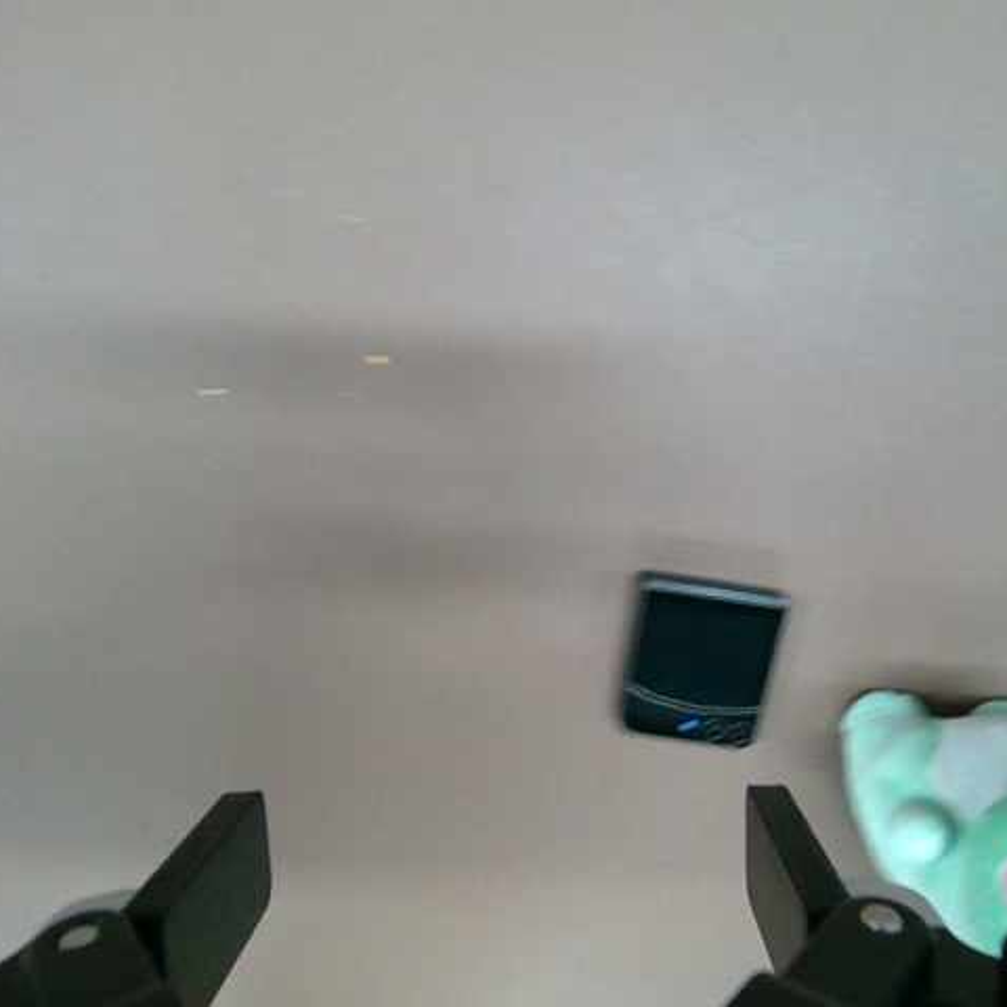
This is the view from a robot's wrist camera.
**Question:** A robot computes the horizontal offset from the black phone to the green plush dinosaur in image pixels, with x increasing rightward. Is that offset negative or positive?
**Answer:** Positive

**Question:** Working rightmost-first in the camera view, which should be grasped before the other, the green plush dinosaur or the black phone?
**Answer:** The green plush dinosaur

